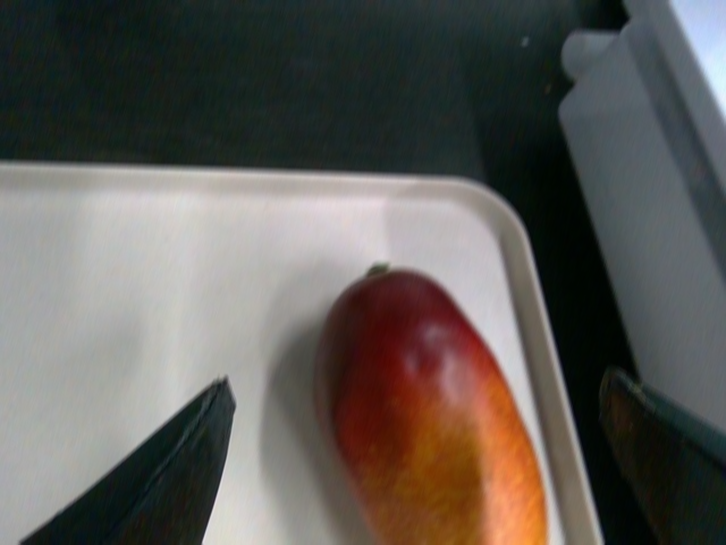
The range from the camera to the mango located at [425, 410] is 13 cm.
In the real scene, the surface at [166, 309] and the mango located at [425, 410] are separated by 11 cm, point to point.
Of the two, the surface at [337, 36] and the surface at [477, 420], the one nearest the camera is the surface at [477, 420].
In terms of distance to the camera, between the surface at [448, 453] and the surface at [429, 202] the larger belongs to the surface at [429, 202].
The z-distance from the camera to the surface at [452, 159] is 24 cm.
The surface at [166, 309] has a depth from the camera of 18 cm.
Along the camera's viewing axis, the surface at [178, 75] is 23 cm out.
